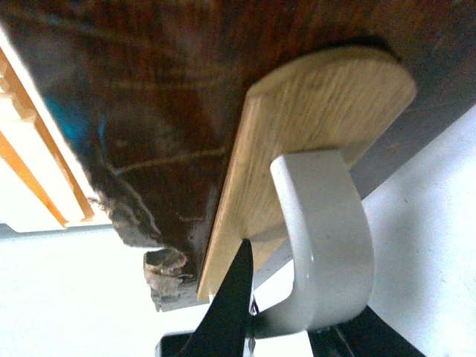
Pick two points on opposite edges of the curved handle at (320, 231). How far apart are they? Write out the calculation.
True size ≈ 3.7 cm
Edge pixels: (310, 328), (330, 150)
Size in the image = sqrt((330 - 310)^2 + (328 - 150)^2) = 179 px
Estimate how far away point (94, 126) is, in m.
0.051
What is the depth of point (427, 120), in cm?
6.7
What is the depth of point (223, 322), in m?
0.065
